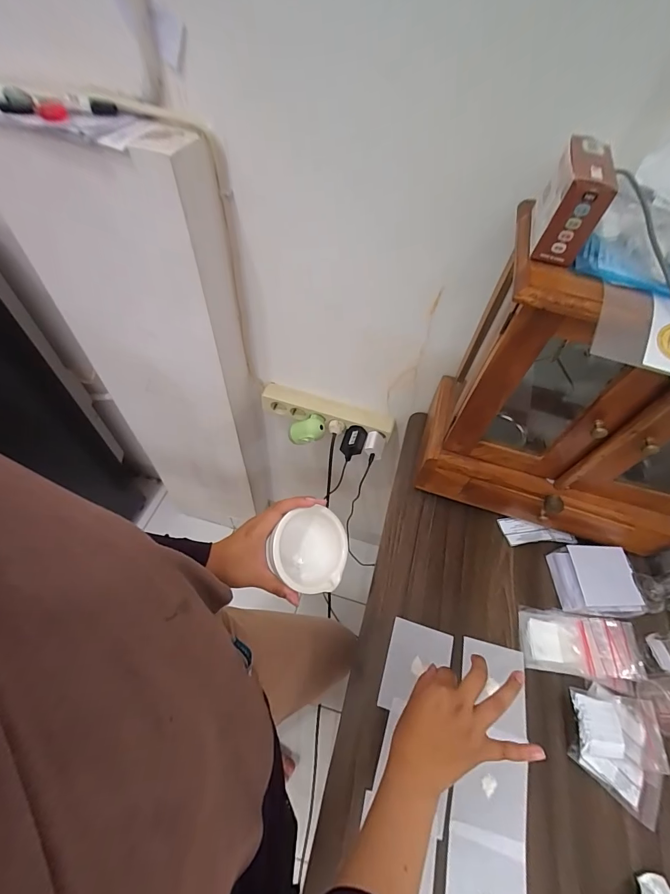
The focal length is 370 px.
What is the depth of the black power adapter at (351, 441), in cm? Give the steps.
Opposite edges: (358, 425), (347, 462)
Real size ≈ 8.0 cm
Size in the image = √((358 - 347)² + (462 - 425)²) = 39 px
Depth = focal length × real size / size in the image = 370 × 8.0 / 39 = 75.9 cm
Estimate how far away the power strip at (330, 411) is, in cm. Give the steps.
Opposite edges: (261, 394), (392, 431)
Real size ≈ 29.6 cm
Size in the image = √((392 - 261)² + (431 - 394)²) = 136 px
Depth = focal length × real size / size in the image = 370 × 29.6 / 136 = 80.5 cm
